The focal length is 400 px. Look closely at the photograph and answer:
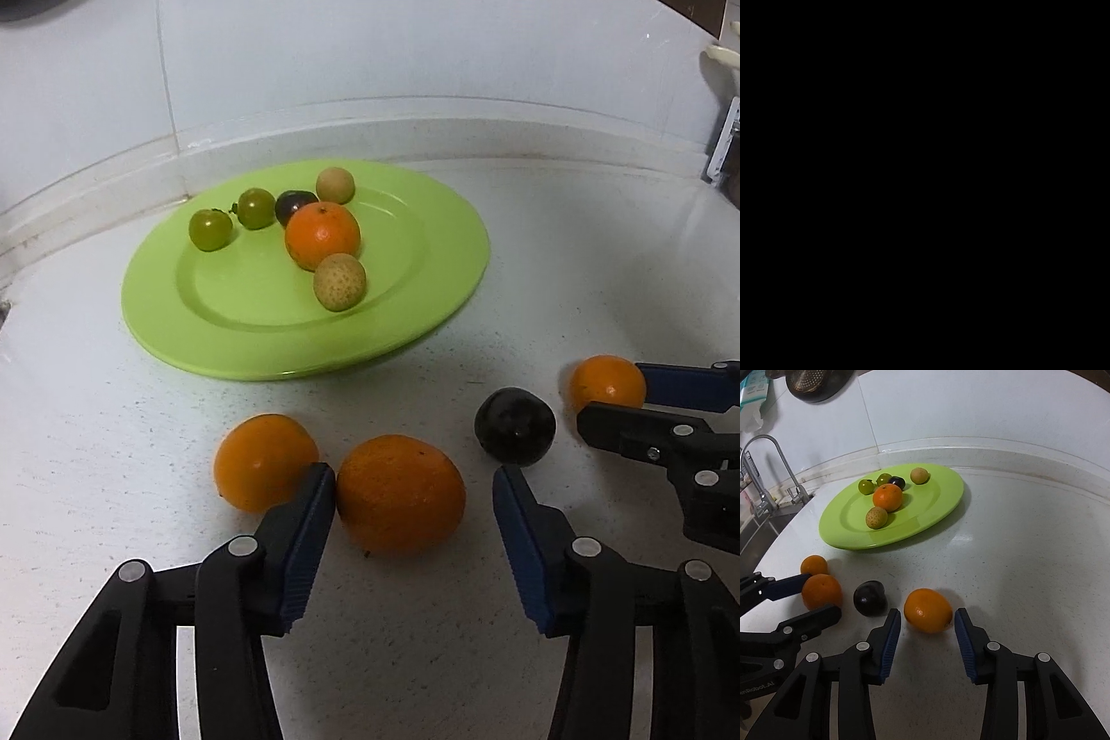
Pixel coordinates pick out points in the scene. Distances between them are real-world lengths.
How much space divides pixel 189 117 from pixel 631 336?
0.365 m

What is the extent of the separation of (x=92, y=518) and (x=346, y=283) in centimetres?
15.7

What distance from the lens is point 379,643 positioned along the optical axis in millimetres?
104

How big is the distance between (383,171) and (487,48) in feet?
0.574

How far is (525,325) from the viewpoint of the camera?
0.622 feet

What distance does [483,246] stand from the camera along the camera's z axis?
20.1cm

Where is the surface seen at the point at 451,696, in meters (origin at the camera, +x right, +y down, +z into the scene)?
(0.022, 0.103, 0.090)

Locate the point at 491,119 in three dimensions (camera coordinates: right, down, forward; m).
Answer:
(0.109, -0.242, 0.309)

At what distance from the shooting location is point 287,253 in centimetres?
22.5

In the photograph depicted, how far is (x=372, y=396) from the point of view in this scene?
0.542 feet

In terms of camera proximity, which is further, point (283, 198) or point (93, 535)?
point (283, 198)

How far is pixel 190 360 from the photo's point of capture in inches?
6.17

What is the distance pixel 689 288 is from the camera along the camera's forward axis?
214 millimetres

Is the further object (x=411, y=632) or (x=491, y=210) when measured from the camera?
(x=491, y=210)

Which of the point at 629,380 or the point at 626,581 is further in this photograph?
the point at 629,380

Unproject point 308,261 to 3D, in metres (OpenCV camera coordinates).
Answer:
(-0.032, -0.056, 0.199)

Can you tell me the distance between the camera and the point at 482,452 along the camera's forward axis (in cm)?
14.6

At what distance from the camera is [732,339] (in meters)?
0.182

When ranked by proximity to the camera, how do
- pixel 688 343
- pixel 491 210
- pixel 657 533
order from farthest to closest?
pixel 491 210
pixel 688 343
pixel 657 533

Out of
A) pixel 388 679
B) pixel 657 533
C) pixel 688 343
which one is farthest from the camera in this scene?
pixel 688 343

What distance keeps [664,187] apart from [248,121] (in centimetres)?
46.7

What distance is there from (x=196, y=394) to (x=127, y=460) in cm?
4.5

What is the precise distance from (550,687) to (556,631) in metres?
0.064
